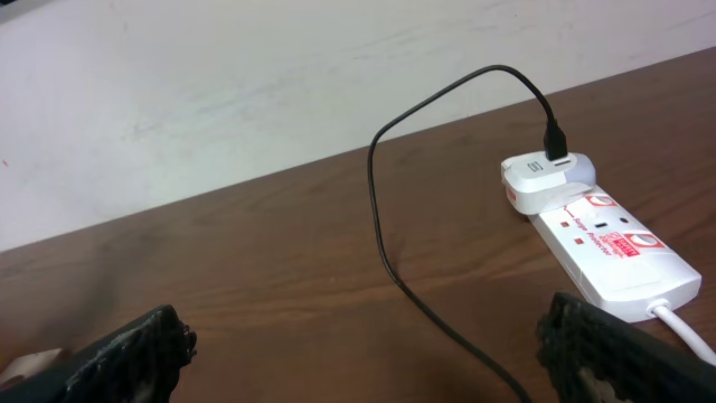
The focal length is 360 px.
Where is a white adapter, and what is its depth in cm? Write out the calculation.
Location: (545, 184)
Endpoints: (542, 152), (556, 207)
Size in pixels = √((556 − 542)² + (207 − 152)²) = 57 px
Real size ≈ 5.2 cm
Depth = focal length × real size ÷ size in pixels = 360 × 5.2 ÷ 57 = 32.8 cm
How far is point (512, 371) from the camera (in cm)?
23.4
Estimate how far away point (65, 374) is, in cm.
6.2
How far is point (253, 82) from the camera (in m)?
0.555
